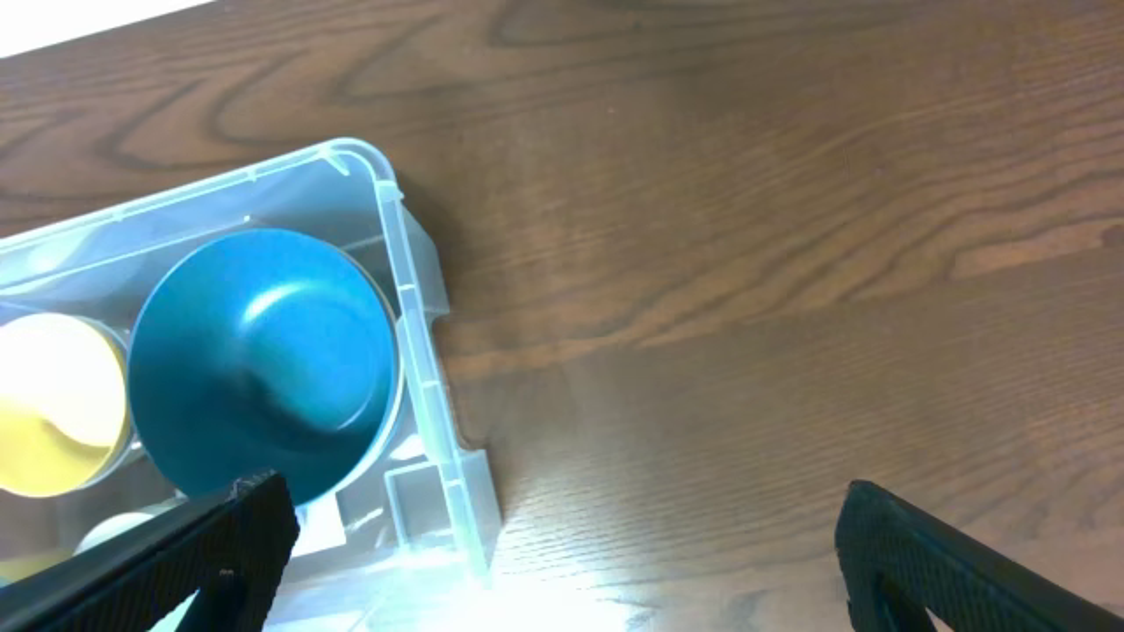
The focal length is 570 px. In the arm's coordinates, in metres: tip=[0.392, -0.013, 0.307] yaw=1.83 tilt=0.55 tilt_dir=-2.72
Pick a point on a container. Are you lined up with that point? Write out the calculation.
Container: at (396, 543)
Spot straight below the gripper: (601, 412)
Offset right in the picture ≈ -0.149 m
Offset up in the picture ≈ -0.097 m
Picture right, in the arm's axes = (cos(yaw), sin(yaw)) = (cos(1.83), sin(1.83)) = (-0.256, 0.967)
Picture up, in the arm's axes = (-sin(yaw), cos(yaw)) = (-0.967, -0.256)
Move = offset right · picture right + offset up · picture up = -0.149 · (-0.256, 0.967) + (-0.097) · (-0.967, -0.256) = (0.132, -0.119) m
Target = tip + move = (0.392, -0.013) + (0.132, -0.119) = (0.524, -0.132) m
Length of the move = √(0.132² + (-0.119)²) = 0.178 m
Lined up (within 0.02 m)? 0.178 ≥ 0.02, so no
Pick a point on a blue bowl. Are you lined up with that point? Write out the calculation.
Blue bowl: at (264, 351)
Spot straight below the gripper: (601, 412)
Offset right in the picture ≈ -0.233 m
Offset up in the picture ≈ 0.040 m
Picture right, in the arm's axes = (cos(yaw), sin(yaw)) = (cos(1.83), sin(1.83)) = (-0.256, 0.967)
Picture up, in the arm's axes = (-sin(yaw), cos(yaw)) = (-0.967, -0.256)
Move = offset right · picture right + offset up · picture up = -0.233 · (-0.256, 0.967) + 0.040 · (-0.967, -0.256) = (0.021, -0.236) m
Target = tip + move = (0.392, -0.013) + (0.021, -0.236) = (0.413, -0.249) m
Length of the move = √(0.021² + (-0.236)²) = 0.237 m
Lined up (within 0.02 m)? 0.237 ≥ 0.02, so no
